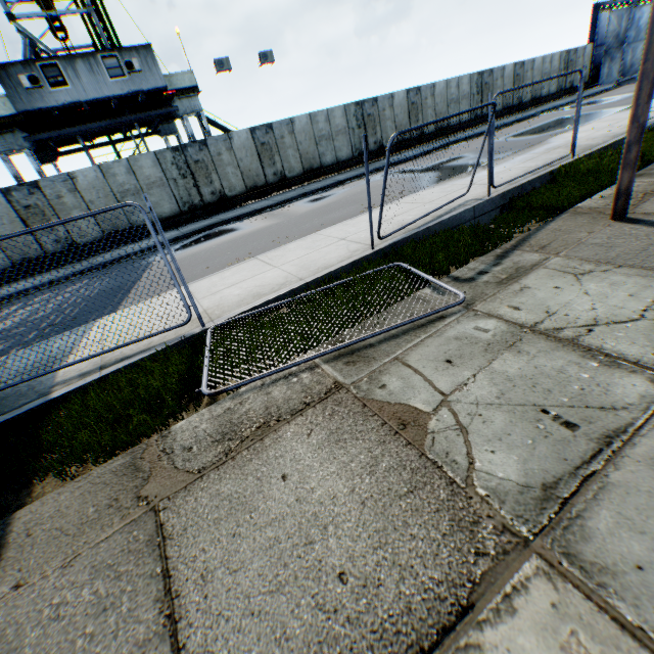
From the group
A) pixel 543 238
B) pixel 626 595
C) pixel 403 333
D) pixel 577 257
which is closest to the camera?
pixel 626 595

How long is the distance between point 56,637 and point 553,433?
146 inches

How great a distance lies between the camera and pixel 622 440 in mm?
2336

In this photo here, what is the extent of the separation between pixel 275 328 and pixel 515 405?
333 centimetres

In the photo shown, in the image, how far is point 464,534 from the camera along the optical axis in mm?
2068

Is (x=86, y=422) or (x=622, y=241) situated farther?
(x=622, y=241)

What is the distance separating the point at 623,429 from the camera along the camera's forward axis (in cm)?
240

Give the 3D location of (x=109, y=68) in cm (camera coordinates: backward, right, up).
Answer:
(-1627, -1080, 1283)

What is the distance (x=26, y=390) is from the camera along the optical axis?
5168mm

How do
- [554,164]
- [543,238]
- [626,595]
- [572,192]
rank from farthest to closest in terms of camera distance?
[554,164], [572,192], [543,238], [626,595]

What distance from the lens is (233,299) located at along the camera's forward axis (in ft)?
21.0

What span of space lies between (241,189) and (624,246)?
17.2 meters

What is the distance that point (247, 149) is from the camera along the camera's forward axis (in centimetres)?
1736

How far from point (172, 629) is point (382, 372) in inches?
102

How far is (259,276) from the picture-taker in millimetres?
7234

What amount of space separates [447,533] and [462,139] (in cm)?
2424

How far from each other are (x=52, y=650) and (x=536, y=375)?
13.5 ft

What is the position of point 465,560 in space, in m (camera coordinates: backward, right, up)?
(-1.95, 0.83, -1.40)

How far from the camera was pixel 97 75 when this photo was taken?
1605 centimetres

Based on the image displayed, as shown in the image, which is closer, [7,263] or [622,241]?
[622,241]

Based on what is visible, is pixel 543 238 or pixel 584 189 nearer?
pixel 543 238

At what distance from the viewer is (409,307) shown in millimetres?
4605

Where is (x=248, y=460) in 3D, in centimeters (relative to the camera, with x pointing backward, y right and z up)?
(-297, -71, -121)
